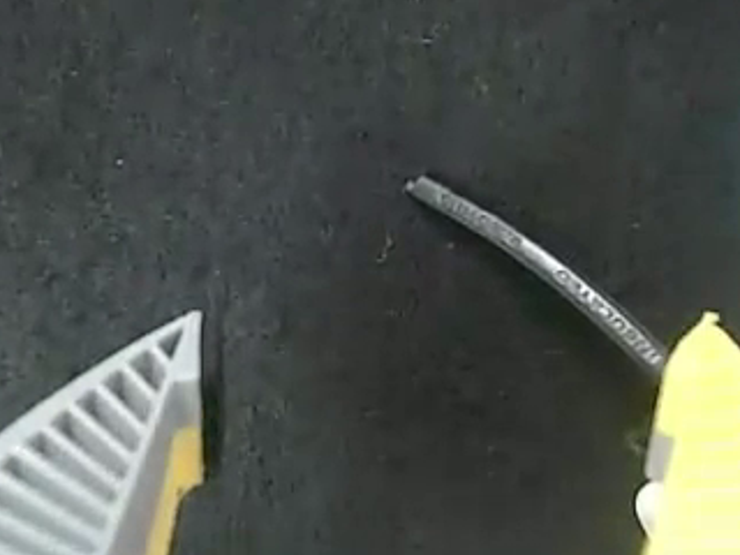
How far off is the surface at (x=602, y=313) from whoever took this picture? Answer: approx. 170mm
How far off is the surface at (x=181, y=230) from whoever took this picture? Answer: approx. 166mm
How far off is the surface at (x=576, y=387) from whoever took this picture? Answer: approx. 174mm
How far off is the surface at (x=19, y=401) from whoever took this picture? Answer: approx. 163mm
